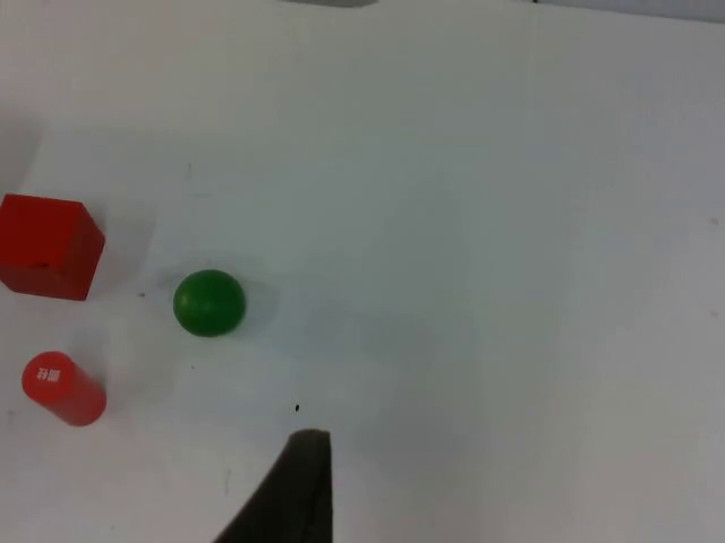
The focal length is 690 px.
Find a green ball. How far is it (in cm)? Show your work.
Location: (210, 301)
Endpoints: (173, 303), (246, 303)
Span in the image = 246 - 173 = 73 px
Physical span: about 4.4 cm
Depth = focal length * physical span / span in the image = 690 * 4.4 / 73 = 41.6 cm
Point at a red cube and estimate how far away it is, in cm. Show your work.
Location: (45, 248)
Endpoints: (44, 296), (55, 199)
Span in the image = sqrt((55 - 44)^2 + (296 - 199)^2) = 98 px
Physical span: about 6.4 cm
Depth = focal length * physical span / span in the image = 690 * 6.4 / 98 = 45.1 cm
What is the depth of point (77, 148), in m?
0.508
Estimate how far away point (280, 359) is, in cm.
44.4
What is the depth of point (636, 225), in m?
0.498
